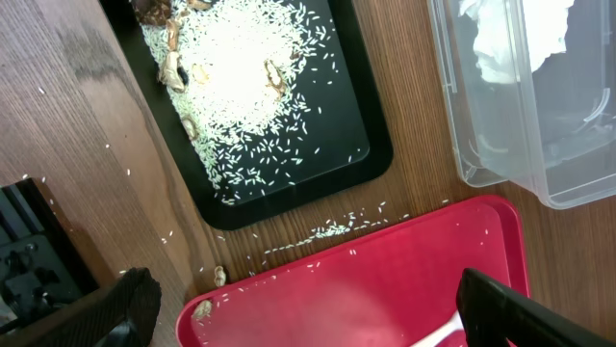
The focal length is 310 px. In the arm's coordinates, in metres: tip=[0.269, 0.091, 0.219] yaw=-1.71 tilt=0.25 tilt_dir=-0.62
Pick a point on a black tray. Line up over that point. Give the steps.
Black tray: pixel (347, 130)
Going straight down, the gripper lands at: (281, 154)
Error right in the picture ≈ 0.067 m
Error up in the picture ≈ 0.024 m
Picture right, in the arm's axes = (cos(yaw), sin(yaw)) = (cos(-1.71), sin(-1.71)) = (-0.139, -0.990)
Picture up, in the arm's axes = (-sin(yaw), cos(yaw)) = (0.990, -0.139)
Move = error right × picture right + error up × picture up = 0.067 × (-0.139, -0.990) + 0.024 × (0.990, -0.139) = (0.014, -0.070) m
New position = tip + move = (0.269, 0.091) + (0.014, -0.070) = (0.283, 0.021) m
Length of the move = √(0.014² + (-0.070)²) = 0.071 m
Lined up to begin with (within 0.02 m)? 0.071 ≥ 0.02, so no
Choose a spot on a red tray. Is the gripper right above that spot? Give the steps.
Red tray: pixel (364, 294)
Going straight down, the gripper lands at: (281, 154)
Error right in the picture ≈ 0.096 m
Error up in the picture ≈ -0.171 m
Picture right, in the arm's axes = (cos(yaw), sin(yaw)) = (cos(-1.71), sin(-1.71)) = (-0.139, -0.990)
Picture up, in the arm's axes = (-sin(yaw), cos(yaw)) = (0.990, -0.139)
Move = error right × picture right + error up × picture up = 0.096 × (-0.139, -0.990) + (-0.171) × (0.990, -0.139) = (-0.183, -0.071) m
New position = tip + move = (0.269, 0.091) + (-0.183, -0.071) = (0.086, 0.020) m
Length of the move = √((-0.183)² + (-0.071)²) = 0.196 m
Lined up (within 0.02 m)? 0.196 ≥ 0.02, so no
